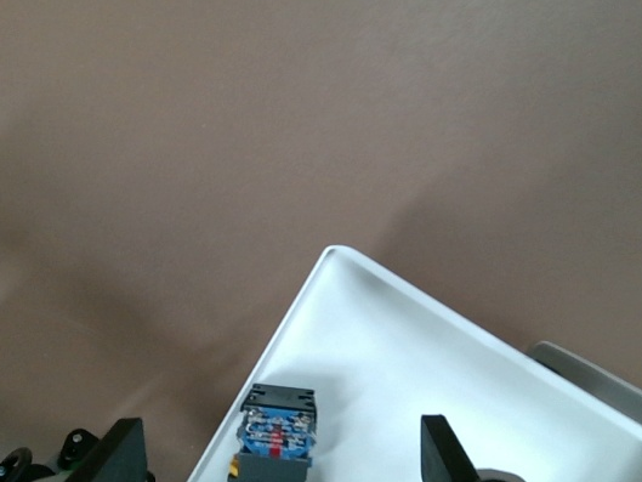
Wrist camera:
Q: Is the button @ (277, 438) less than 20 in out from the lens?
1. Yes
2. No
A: 1
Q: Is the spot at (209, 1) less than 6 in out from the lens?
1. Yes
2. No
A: 2
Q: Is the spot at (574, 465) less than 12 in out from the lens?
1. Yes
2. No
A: 1
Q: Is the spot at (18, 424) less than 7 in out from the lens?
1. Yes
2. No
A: 2
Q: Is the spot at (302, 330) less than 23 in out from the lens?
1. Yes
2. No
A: 1
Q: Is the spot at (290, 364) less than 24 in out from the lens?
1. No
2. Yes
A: 2
